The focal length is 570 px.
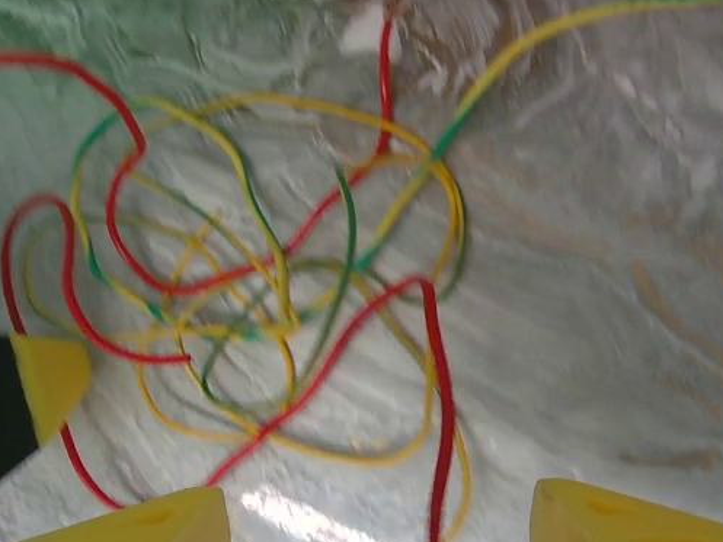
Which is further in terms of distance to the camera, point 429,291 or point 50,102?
point 50,102

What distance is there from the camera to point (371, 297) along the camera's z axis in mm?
171

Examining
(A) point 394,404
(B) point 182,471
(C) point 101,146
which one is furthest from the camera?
(C) point 101,146

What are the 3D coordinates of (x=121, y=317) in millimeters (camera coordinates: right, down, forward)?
(-87, 17, 207)

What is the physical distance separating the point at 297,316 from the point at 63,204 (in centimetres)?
11.4

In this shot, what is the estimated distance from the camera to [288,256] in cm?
18.3

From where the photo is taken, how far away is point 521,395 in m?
0.152

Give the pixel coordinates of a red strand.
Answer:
[444, 454]

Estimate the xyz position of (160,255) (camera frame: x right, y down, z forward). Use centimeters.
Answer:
(-7.1, -0.6, 20.3)

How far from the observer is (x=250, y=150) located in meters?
0.194

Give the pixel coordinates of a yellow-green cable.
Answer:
[604,12]

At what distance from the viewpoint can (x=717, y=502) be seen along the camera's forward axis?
0.433 feet

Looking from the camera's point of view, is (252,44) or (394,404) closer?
(394,404)

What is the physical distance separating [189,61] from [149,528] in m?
0.176

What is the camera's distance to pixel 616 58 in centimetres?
15.3

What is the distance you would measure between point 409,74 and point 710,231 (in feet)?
0.311

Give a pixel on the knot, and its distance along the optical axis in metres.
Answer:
[271, 295], 0.184 metres

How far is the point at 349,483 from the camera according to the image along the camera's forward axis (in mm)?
167

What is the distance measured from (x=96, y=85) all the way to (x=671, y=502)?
9.38 inches

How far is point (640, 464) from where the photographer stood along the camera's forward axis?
139mm
